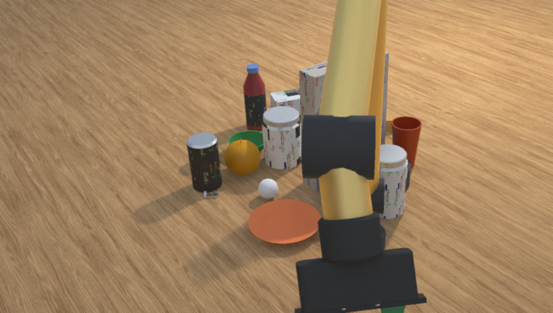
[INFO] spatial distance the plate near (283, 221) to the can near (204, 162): 0.2 metres
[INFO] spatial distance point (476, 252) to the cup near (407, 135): 0.3 metres
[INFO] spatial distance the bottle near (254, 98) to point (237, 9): 1.1 metres
